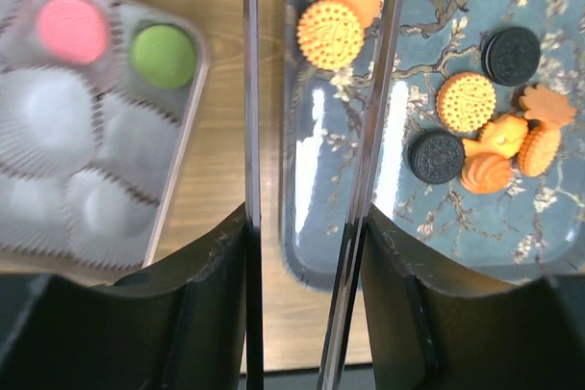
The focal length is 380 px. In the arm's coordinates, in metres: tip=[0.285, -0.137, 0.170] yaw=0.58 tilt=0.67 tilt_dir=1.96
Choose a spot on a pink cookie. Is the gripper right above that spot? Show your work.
Pink cookie: pixel (71, 26)
Spot straight below the gripper: (279, 142)
Offset right in the image ≈ -0.137 m
Offset up in the image ≈ 0.085 m
Image right, in the arm's axes = (cos(yaw), sin(yaw)) = (cos(0.58), sin(0.58)) = (0.836, 0.548)
Image up, in the arm's axes = (-sin(yaw), cos(yaw)) = (-0.548, 0.836)
Move = offset right · image right + offset up · image up = -0.137 · (0.836, 0.548) + 0.085 · (-0.548, 0.836) = (-0.161, -0.004) m
Target = tip + move = (0.285, -0.137) + (-0.161, -0.004) = (0.124, -0.141) m
Distance to move = √((-0.161)² + (-0.004)²) = 0.161 m
Lined up (within 0.02 m)? 0.161 ≥ 0.02, so no
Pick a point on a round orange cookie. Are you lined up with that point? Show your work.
Round orange cookie: pixel (330, 34)
Spot straight below the gripper: (279, 142)
Offset right in the image ≈ 0.036 m
Offset up in the image ≈ 0.080 m
Image right, in the arm's axes = (cos(yaw), sin(yaw)) = (cos(0.58), sin(0.58)) = (0.836, 0.548)
Image up, in the arm's axes = (-sin(yaw), cos(yaw)) = (-0.548, 0.836)
Move = offset right · image right + offset up · image up = 0.036 · (0.836, 0.548) + 0.080 · (-0.548, 0.836) = (-0.014, 0.087) m
Target = tip + move = (0.285, -0.137) + (-0.014, 0.087) = (0.271, -0.050) m
Distance to move = √((-0.014)² + 0.087²) = 0.088 m
Lined up (within 0.02 m)? 0.088 ≥ 0.02, so no
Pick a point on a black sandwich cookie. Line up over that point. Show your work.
Black sandwich cookie: pixel (512, 55)
Spot straight below the gripper: (279, 142)
Offset right in the image ≈ 0.183 m
Offset up in the image ≈ 0.068 m
Image right, in the arm's axes = (cos(yaw), sin(yaw)) = (cos(0.58), sin(0.58)) = (0.836, 0.548)
Image up, in the arm's axes = (-sin(yaw), cos(yaw)) = (-0.548, 0.836)
Move = offset right · image right + offset up · image up = 0.183 · (0.836, 0.548) + 0.068 · (-0.548, 0.836) = (0.116, 0.157) m
Target = tip + move = (0.285, -0.137) + (0.116, 0.157) = (0.401, 0.020) m
Distance to move = √(0.116² + 0.157²) = 0.195 m
Already lined up (within 0.02 m)? 0.195 ≥ 0.02, so no
